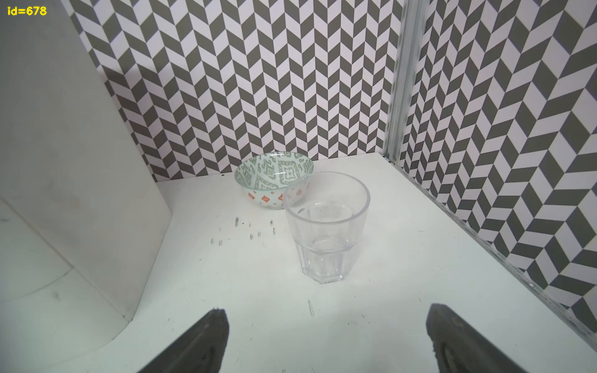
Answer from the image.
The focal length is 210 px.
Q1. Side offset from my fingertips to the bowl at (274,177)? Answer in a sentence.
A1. The side offset from the fingertips to the bowl at (274,177) works out to 6.7 centimeters to the left.

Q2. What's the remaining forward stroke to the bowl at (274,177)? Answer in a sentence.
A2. To be level with the bowl at (274,177), the gripper must still advance 30.2 centimeters.

